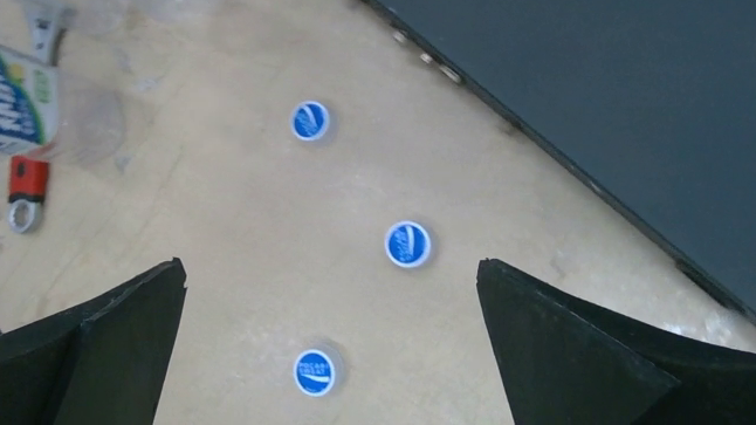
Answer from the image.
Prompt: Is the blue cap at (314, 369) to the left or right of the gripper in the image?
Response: left

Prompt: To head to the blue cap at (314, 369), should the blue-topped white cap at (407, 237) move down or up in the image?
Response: down

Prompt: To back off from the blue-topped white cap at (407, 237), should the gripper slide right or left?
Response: left

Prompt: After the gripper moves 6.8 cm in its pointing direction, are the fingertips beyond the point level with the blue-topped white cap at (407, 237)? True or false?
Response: false

